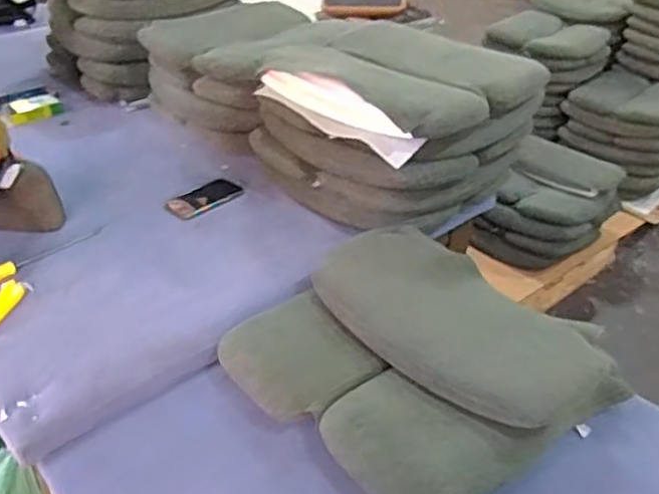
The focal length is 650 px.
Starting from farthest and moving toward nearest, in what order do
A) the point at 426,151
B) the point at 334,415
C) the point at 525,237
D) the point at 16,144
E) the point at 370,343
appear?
the point at 525,237 > the point at 16,144 > the point at 426,151 > the point at 370,343 > the point at 334,415

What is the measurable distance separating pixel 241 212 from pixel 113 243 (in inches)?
10.29

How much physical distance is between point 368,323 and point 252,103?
0.672 m

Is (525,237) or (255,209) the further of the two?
(525,237)

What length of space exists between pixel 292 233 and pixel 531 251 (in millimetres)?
1372

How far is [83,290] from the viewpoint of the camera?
1.098 m

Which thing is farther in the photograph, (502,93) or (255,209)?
(255,209)

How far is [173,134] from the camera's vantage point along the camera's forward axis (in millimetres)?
1534

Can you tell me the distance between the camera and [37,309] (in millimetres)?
1053

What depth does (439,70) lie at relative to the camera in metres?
1.266

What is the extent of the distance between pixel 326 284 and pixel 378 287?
92 mm

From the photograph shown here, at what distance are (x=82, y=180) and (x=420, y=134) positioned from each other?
78.8 cm

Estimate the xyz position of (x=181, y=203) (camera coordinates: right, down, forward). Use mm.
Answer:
(-321, -94, 1407)

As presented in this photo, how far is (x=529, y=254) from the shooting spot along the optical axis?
2376 millimetres

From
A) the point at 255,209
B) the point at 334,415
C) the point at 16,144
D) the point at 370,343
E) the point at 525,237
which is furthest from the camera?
the point at 525,237

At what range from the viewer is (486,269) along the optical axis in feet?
7.795

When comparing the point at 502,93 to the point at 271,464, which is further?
the point at 502,93

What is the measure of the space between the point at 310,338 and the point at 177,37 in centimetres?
98.7

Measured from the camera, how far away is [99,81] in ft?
5.939

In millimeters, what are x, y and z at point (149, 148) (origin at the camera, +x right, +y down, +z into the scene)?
(-420, -230, 1513)

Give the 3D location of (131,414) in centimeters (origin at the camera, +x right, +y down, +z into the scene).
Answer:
(-28.5, 24.0, 92.0)

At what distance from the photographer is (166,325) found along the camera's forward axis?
103.7cm

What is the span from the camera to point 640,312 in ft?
7.948
